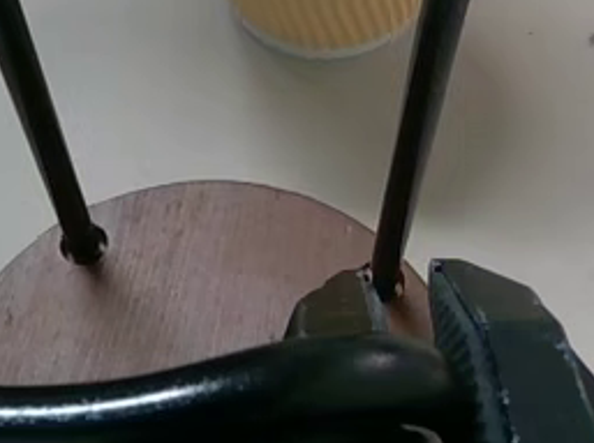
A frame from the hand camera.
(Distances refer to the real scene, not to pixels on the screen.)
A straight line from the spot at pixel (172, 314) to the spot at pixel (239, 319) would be 14 mm long.
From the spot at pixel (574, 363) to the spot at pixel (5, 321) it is 139 mm.
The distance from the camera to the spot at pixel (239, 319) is 186 mm.
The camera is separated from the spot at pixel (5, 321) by 187 mm.
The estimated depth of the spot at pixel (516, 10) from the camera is 248 mm.
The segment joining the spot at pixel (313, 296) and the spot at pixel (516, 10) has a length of 179 mm.
